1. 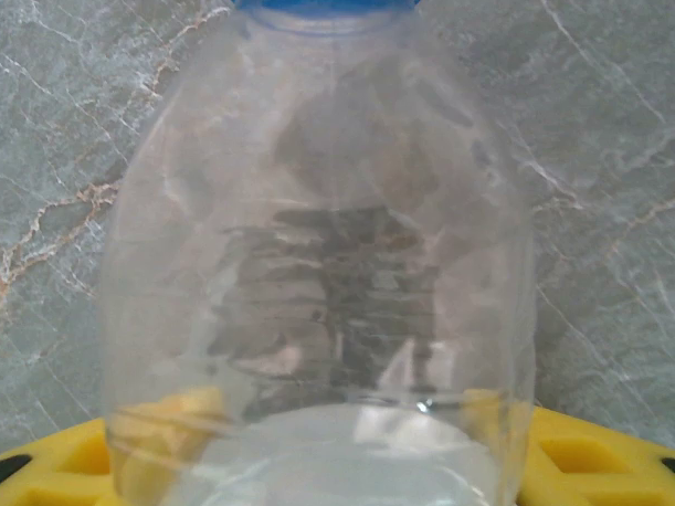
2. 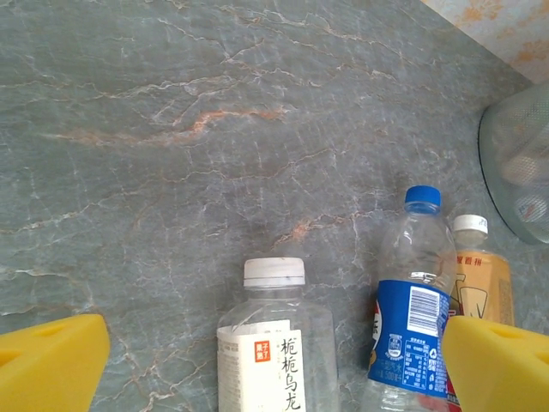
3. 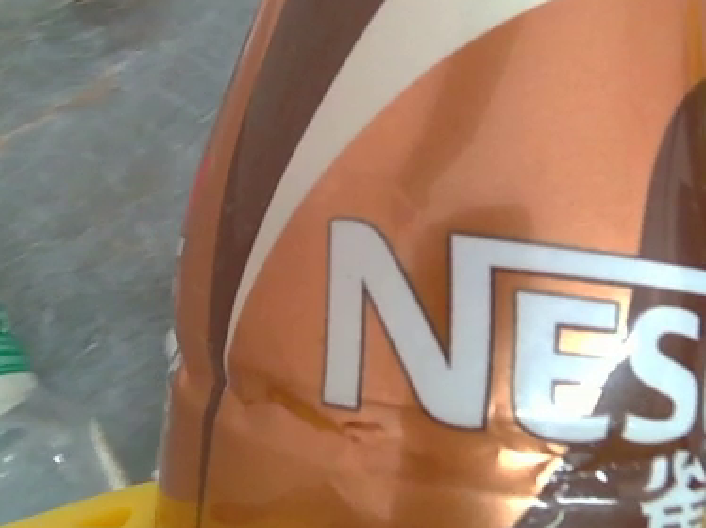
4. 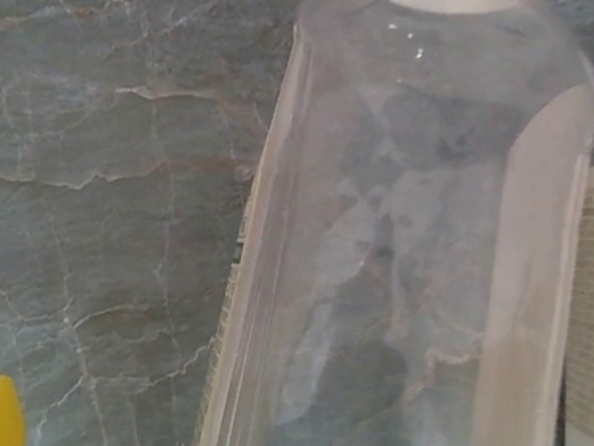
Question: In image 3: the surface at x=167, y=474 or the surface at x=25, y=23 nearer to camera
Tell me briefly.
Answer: The surface at x=167, y=474.

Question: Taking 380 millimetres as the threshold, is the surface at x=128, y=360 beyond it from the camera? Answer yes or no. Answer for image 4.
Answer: No

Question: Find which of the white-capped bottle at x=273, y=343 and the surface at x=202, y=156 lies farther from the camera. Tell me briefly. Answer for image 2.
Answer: the surface at x=202, y=156

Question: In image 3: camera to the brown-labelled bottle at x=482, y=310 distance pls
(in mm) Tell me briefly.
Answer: Around 54 millimetres.

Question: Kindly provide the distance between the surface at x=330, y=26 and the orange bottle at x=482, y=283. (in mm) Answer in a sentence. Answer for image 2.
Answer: I'd say 285 millimetres.

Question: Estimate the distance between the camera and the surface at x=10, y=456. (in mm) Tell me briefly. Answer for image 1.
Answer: Somewhere near 65 millimetres.

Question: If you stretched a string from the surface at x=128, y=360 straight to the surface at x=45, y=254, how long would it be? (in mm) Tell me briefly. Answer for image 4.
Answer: Best guess: 32 millimetres.

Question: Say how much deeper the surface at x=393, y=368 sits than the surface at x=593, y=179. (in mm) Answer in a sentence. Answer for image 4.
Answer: It's 22 millimetres deeper.

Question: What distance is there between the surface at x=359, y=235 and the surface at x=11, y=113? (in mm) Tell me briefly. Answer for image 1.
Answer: roughly 97 millimetres

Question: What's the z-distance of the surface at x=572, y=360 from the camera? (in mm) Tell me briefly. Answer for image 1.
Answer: Approximately 91 millimetres.

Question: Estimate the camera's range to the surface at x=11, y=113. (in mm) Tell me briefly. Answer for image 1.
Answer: About 113 millimetres.

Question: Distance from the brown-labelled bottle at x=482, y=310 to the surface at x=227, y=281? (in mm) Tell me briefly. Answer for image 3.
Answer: Approximately 22 millimetres.

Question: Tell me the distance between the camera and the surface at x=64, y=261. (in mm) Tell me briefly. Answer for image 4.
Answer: 154 millimetres.

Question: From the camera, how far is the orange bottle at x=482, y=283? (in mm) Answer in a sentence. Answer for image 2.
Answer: The depth is 289 millimetres.

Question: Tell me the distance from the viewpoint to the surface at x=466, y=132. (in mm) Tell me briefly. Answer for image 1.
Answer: Estimated at 92 millimetres.

